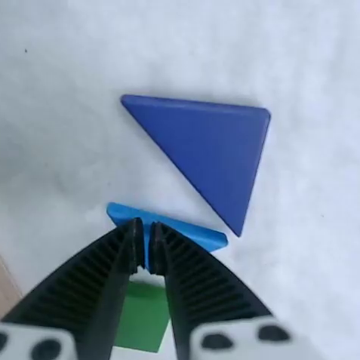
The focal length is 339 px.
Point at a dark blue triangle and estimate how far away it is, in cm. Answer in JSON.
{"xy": [208, 147], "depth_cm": 10.8}
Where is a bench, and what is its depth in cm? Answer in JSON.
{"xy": [287, 45], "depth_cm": 9.9}
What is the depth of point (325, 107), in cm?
10.7
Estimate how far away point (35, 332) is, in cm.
7.4
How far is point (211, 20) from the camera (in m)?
0.10
